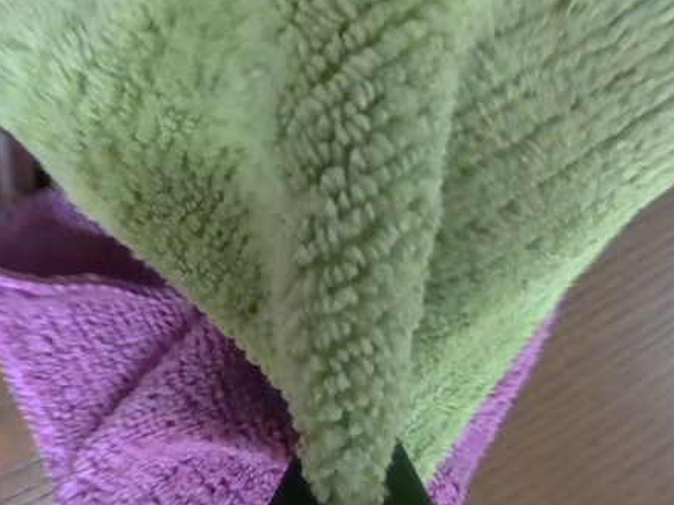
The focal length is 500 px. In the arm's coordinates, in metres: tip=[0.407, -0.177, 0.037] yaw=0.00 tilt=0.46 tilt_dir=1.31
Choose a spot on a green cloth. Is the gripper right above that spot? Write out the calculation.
Green cloth: pixel (355, 255)
Going straight down, the gripper lands at: (320, 390)
Error right in the image ≈ 0.000 m
Error up in the image ≈ 0.036 m
Image right, in the arm's axes = (cos(yaw), sin(yaw)) = (cos(0.00), sin(0.00)) = (1.000, 0.000)
Image up, in the arm's axes = (-sin(yaw), cos(yaw)) = (0.000, 1.000)
Move = error right * image right + error up * image up = 0.000 * (1.000, 0.000) + 0.036 * (0.000, 1.000) = (0.000, 0.036) m
New position = tip + move = (0.407, -0.177) + (0.000, 0.036) = (0.407, -0.141) m
Length of the move = sqrt(0.000^2 + 0.036^2) = 0.036 m
Lined up (within 0.02 m)? 0.036 >= 0.02, so no
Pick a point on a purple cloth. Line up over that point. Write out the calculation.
Purple cloth: pixel (157, 416)
Going straight down, the gripper lands at: (320, 390)
Error right in the image ≈ -0.041 m
Error up in the image ≈ -0.002 m
Image right, in the arm's axes = (cos(yaw), sin(yaw)) = (cos(0.00), sin(0.00)) = (1.000, 0.000)
Image up, in the arm's axes = (-sin(yaw), cos(yaw)) = (0.000, 1.000)
Move = error right * image right + error up * image up = -0.041 * (1.000, 0.000) + (-0.002) * (0.000, 1.000) = (-0.041, -0.002) m
New position = tip + move = (0.407, -0.177) + (-0.041, -0.002) = (0.366, -0.179) m
Length of the move = sqrt((-0.041)^2 + (-0.002)^2) = 0.041 m
Lined up before the move (within 0.02 m)? 0.041 >= 0.02, so no
